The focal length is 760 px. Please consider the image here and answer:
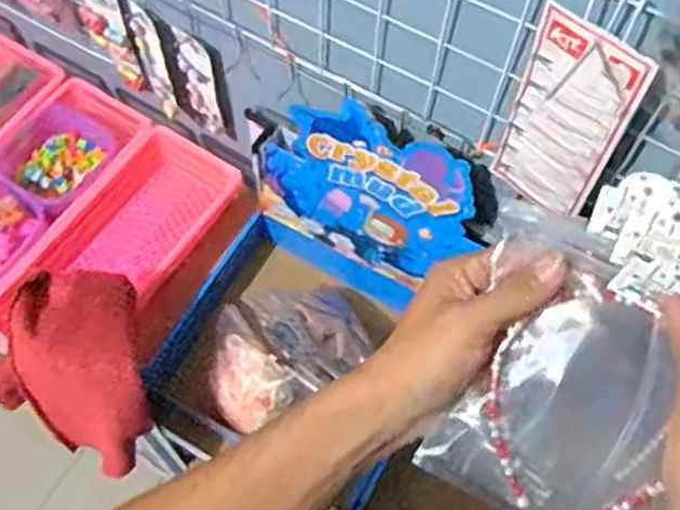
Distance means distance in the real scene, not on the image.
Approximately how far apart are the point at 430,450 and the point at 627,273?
151 mm

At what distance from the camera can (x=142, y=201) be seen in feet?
2.98

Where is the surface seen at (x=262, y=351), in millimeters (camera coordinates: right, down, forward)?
(-76, 92, 755)

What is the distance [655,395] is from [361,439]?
16.6 cm

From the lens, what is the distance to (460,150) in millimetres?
692

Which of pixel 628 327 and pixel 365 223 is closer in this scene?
pixel 628 327

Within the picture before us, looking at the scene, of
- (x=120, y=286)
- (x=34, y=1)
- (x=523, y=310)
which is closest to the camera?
(x=523, y=310)

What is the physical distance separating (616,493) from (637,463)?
2.1cm

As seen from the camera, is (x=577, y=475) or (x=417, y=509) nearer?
(x=577, y=475)

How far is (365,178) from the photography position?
2.411ft

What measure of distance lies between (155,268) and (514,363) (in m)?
0.50

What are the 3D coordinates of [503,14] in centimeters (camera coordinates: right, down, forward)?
(11.8, -17.3, 54.0)

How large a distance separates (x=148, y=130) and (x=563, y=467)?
0.63m

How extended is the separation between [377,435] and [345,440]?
0.02 meters

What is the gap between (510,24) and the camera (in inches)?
21.44

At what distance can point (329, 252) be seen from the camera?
860 mm

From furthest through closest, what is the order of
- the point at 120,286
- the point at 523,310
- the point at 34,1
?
1. the point at 34,1
2. the point at 120,286
3. the point at 523,310

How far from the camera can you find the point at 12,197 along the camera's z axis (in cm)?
86.6

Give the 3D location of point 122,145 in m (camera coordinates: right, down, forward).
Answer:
(-0.258, -0.130, 0.891)

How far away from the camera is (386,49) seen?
64.4cm

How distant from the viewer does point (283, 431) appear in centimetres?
45.5

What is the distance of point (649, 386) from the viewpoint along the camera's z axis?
1.426 feet

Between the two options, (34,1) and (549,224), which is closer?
(549,224)
